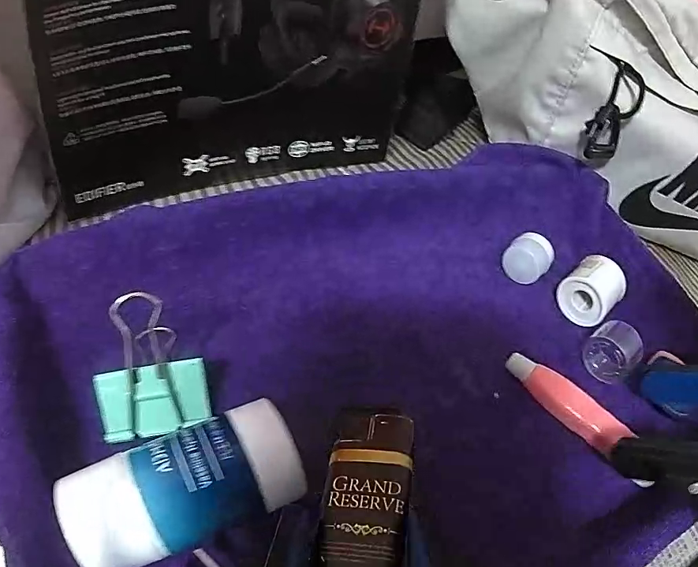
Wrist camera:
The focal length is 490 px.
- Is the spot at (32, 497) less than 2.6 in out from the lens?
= Nope
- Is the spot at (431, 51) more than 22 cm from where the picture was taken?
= Yep
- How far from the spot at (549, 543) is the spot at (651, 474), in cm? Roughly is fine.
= 5
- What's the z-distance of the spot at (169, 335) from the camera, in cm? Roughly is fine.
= 20
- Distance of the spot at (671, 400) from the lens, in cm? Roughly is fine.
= 18
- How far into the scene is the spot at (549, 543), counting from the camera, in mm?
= 153
